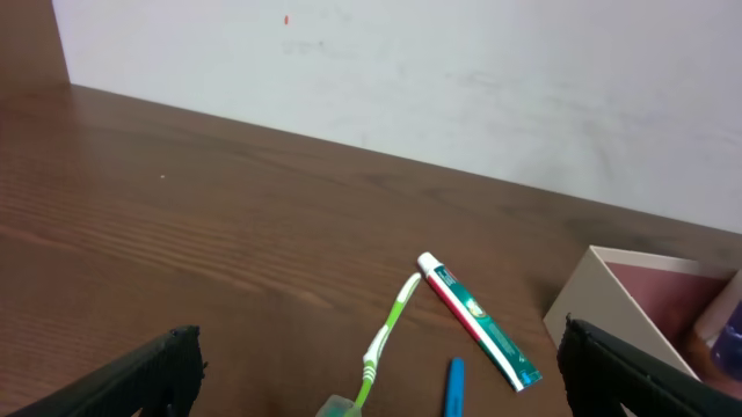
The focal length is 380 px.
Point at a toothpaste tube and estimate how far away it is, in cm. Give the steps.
Pixel: (501, 349)
Edges: (420, 256), (530, 384)
Apparent span = √((530 - 420)² + (384 - 256)²) = 169 px
True span ≈ 14.3 cm
Distance from the camera = focal length · true span / apparent span = 380 · 14.3 / 169 = 32.2 cm
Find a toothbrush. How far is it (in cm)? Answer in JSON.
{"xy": [372, 357], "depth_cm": 27.7}
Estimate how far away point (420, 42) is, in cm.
53.4
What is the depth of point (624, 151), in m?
0.577
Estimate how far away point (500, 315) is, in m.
0.351
